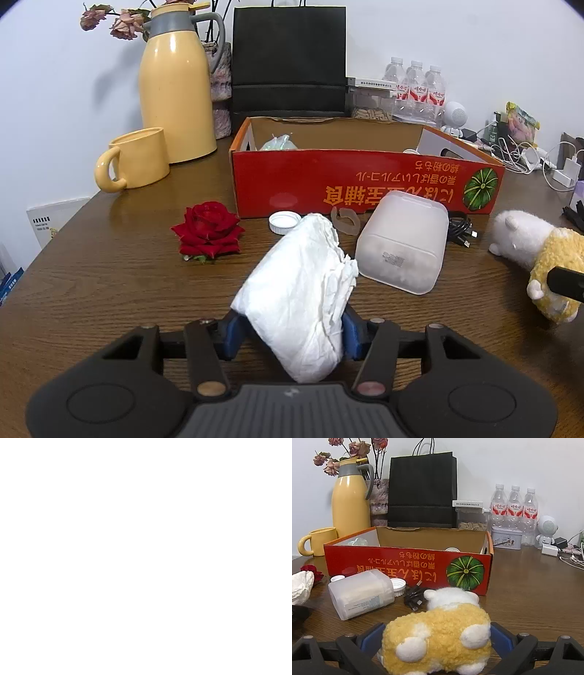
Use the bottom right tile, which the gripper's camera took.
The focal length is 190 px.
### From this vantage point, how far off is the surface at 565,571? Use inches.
16.6in.

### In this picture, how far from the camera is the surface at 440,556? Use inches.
About 11.5in.

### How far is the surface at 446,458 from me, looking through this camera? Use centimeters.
Somewhere near 59.9cm.

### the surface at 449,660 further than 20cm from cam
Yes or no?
No.

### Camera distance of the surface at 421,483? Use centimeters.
Depth: 65.3cm.

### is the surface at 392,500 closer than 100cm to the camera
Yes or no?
Yes.

